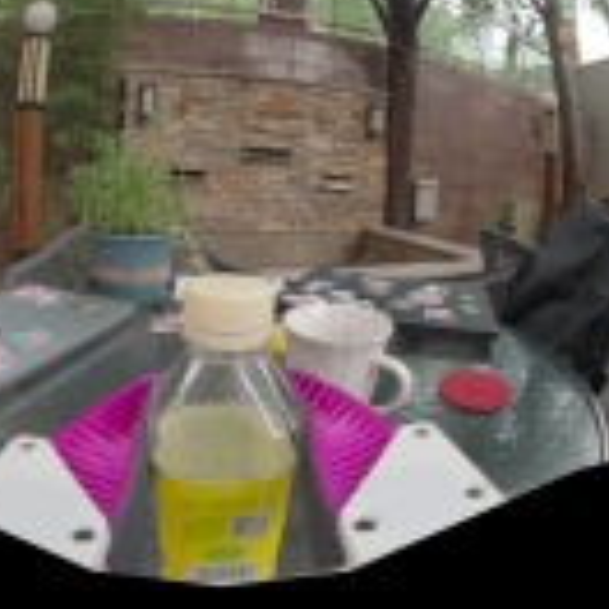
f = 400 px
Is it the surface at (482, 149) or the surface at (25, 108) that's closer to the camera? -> surface at (25, 108)
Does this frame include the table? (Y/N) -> Y
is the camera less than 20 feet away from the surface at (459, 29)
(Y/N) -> Y
